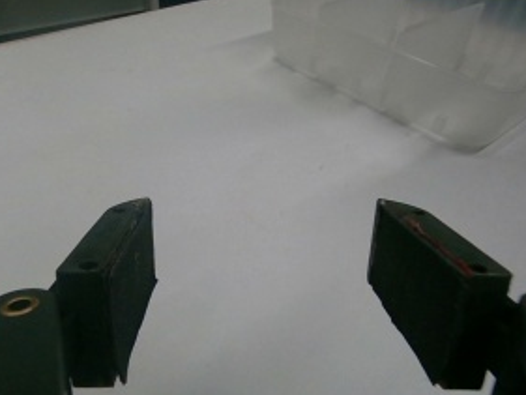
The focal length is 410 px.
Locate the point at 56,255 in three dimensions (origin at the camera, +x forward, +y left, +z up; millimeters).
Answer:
(258, 137, -39)

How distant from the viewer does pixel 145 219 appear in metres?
0.095

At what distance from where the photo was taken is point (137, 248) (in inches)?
3.43

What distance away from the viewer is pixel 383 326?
24.7 centimetres

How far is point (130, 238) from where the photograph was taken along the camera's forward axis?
0.083 metres

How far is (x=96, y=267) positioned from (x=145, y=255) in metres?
0.023

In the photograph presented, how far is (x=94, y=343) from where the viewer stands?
2.79 inches

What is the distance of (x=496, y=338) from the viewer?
74 mm

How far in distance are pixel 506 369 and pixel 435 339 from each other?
13mm

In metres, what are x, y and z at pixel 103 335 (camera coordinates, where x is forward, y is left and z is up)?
(0.071, 0.029, -0.025)

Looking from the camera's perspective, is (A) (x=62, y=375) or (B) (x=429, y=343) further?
(B) (x=429, y=343)

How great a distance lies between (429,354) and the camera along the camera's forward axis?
0.271 feet

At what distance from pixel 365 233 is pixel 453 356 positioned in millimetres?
232

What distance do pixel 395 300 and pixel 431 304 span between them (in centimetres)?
1.4

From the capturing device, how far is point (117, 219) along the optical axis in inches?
3.50

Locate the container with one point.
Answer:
(436, 56)

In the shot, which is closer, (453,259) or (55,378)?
(55,378)
